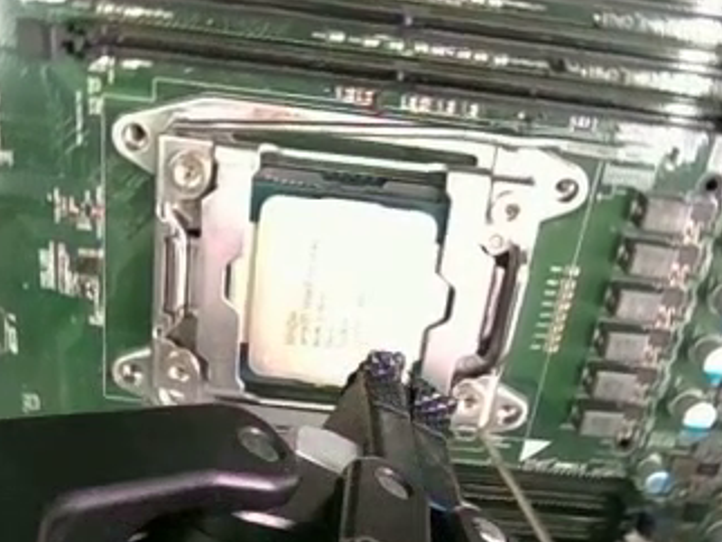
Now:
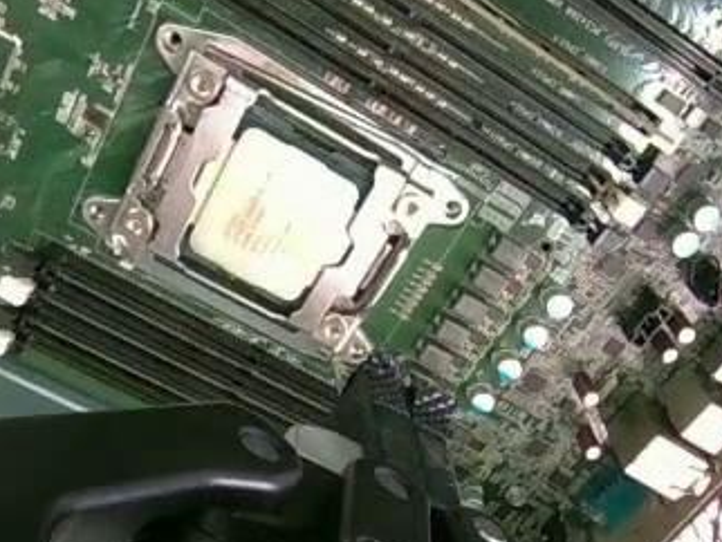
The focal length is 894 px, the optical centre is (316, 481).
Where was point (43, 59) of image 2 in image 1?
[0, 224]
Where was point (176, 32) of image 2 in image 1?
[134, 124]
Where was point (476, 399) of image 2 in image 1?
[688, 415]
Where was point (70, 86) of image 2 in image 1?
[42, 241]
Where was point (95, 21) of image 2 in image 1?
[37, 153]
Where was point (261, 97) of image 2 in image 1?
[265, 155]
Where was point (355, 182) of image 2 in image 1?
[425, 209]
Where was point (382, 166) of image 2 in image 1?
[453, 175]
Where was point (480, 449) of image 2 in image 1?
[715, 472]
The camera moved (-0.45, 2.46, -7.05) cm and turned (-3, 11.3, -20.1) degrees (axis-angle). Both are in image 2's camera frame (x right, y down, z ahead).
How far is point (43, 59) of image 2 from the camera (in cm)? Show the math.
In image 1: (0, 224)
Lens distortion: small
Corrected for the turn = (0, 224) rotated by (3, -11.3, 20.1) degrees = (-88, 13)
Shift in x = -88 - 43 = -131 px
Pixels from centre = -88 - 316 = -404 px
Depth = (focal length · move right - pixels from centre · move ahead) / shift = (894 · (-0.45) - (-404) · (-7.05)) / (-131) = (-402.3 - 2848.2) / (-131) = -3250.5 / (-131) = 24.8 cm
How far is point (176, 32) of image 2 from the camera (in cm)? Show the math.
In image 1: (134, 124)
Lens distortion: small
Corrected for the turn = (134, 124) rotated by (3, -11.3, 20.1) degrees = (94, -26)
Shift in x = 94 - 176 = -82 px
Pixels from centre = 94 - 316 = -222 px
Depth = (focal length · move right - pixels from centre · move ahead) / shift = (894 · (-0.45) - (-222) · (-7.05)) / (-82) = (-402.3 - 1565.1) / (-82) = -1967.4 / (-82) = 24.0 cm
